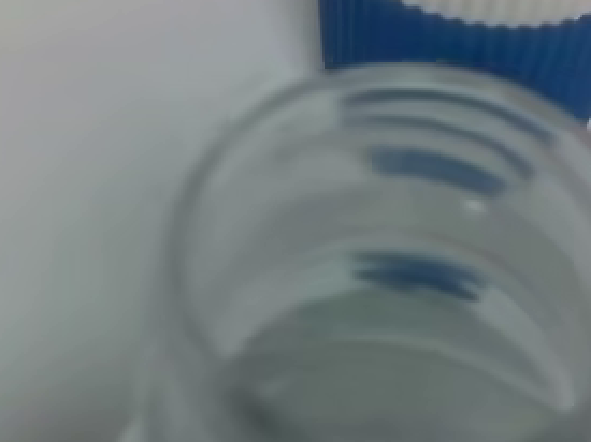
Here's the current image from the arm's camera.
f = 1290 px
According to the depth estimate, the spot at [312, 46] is 311 millimetres from the camera.
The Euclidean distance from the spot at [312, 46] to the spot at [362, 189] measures 48 millimetres.
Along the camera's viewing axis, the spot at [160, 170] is 286 millimetres out.
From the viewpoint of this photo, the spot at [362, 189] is 280 millimetres away.
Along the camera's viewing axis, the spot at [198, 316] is 261 millimetres out.
